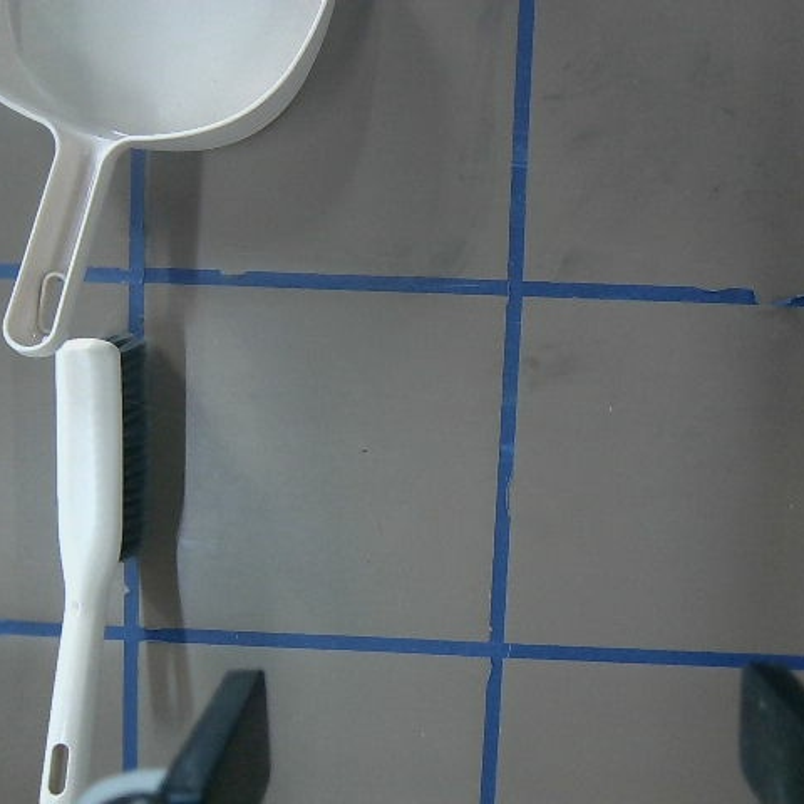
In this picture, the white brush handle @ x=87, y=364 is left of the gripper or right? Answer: Left, no doubt.
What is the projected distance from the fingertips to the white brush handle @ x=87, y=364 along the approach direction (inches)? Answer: Close to 11.6 inches.
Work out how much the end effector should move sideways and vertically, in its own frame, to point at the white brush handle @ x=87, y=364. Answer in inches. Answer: Move the gripper 8.6 inches left and 2.1 inches up.
